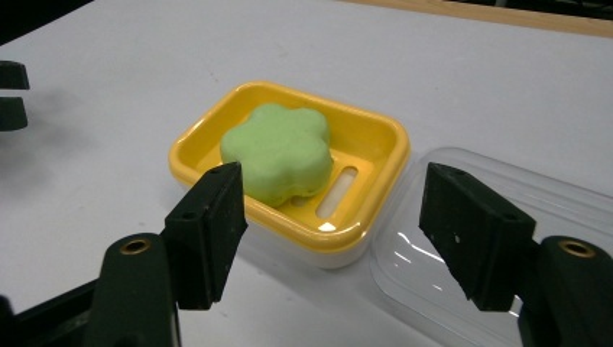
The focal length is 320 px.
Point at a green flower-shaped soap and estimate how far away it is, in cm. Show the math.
Pixel: (278, 143)
Opposite edges: (221, 155), (330, 155)
Size in the image = 330 - 221 = 109 px
True size ≈ 6.0 cm
Distance = focal length · true size / size in the image = 320 · 6.0 / 109 = 17.6 cm
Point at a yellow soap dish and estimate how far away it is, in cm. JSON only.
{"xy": [324, 221], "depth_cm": 17.8}
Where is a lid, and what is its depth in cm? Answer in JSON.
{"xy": [571, 211], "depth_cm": 17.2}
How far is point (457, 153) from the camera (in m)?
0.206
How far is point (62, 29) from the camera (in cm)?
41.5
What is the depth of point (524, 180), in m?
0.188
